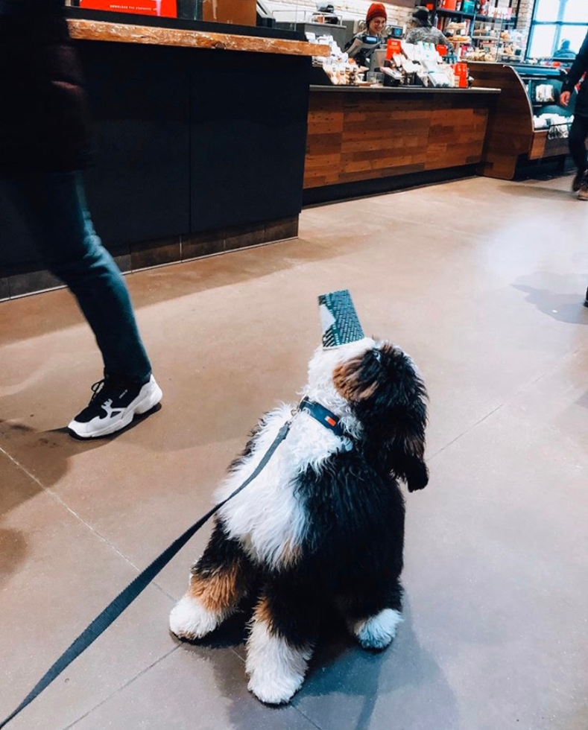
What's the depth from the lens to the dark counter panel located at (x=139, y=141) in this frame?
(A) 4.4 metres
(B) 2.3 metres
(A) 4.4 metres
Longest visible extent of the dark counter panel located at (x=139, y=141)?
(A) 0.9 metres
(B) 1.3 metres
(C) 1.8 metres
(A) 0.9 metres
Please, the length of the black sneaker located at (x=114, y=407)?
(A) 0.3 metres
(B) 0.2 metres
(A) 0.3 metres
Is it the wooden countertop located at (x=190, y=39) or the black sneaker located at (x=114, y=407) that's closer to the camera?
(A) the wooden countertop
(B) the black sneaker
(B) the black sneaker
